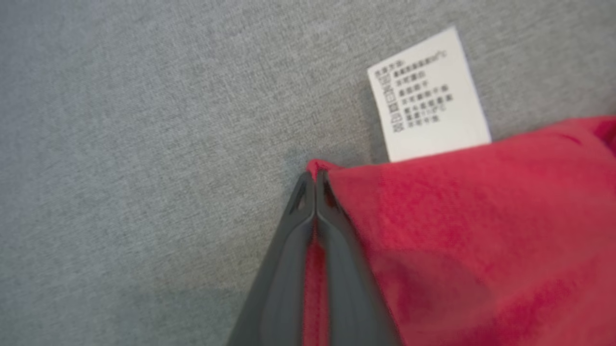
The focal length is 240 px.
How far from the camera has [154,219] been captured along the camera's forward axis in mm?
95

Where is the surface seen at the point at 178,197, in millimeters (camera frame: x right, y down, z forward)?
(-53, 13, 94)

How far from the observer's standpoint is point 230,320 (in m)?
0.091

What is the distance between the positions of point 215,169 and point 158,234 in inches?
1.45

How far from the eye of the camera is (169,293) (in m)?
0.093

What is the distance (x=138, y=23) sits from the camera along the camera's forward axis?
101mm

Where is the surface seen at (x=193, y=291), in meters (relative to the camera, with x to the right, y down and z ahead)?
(-0.046, 0.051, 0.093)

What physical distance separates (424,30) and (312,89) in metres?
0.049

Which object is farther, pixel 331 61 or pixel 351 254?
pixel 331 61

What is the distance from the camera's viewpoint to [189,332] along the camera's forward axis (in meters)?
0.092

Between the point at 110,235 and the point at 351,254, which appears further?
the point at 110,235

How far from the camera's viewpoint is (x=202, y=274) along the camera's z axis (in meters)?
0.092

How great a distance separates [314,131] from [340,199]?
0.091ft

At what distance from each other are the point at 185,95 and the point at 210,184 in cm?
3.9

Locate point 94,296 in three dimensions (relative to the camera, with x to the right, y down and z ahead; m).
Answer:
(-0.094, 0.058, 0.097)

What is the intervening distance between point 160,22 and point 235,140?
64 mm

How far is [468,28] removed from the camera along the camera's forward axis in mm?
87

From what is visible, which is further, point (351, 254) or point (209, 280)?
point (209, 280)

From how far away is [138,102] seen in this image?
9.8cm

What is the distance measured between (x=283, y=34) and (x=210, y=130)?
49 millimetres

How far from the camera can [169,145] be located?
0.096 m
